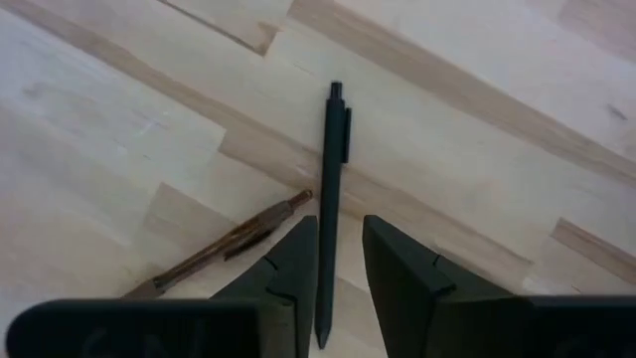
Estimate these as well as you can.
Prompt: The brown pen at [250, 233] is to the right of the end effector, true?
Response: nope

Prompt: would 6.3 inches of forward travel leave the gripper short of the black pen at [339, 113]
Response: nope

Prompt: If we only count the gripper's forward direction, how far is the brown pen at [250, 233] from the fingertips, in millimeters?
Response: Something like 63 millimeters.

